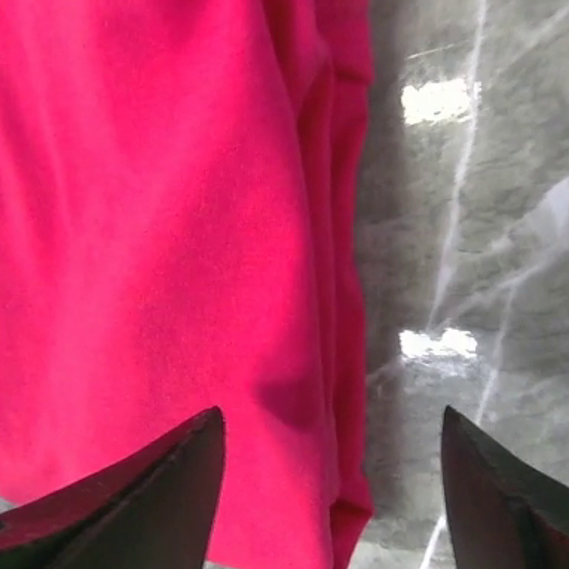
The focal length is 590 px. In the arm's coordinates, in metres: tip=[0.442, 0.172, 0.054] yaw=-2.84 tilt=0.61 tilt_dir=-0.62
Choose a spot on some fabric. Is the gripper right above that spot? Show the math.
Fabric: pixel (109, 181)
Going straight down, the gripper lands at: (384, 364)
Error right in the image ≈ -0.073 m
Error up in the image ≈ 0.055 m
Image right, in the arm's axes = (cos(yaw), sin(yaw)) = (cos(-2.84), sin(-2.84)) = (-0.955, -0.297)
Image up, in the arm's axes = (-sin(yaw), cos(yaw)) = (0.297, -0.955)
Move = error right · image right + error up · image up = -0.073 · (-0.955, -0.297) + 0.055 · (0.297, -0.955) = (0.086, -0.031) m
New position = tip + move = (0.442, 0.172) + (0.086, -0.031) = (0.528, 0.141) m
Distance to move = √(0.086² + (-0.031)²) = 0.091 m
Lined up (within 0.02 m)? 0.091 ≥ 0.02, so no
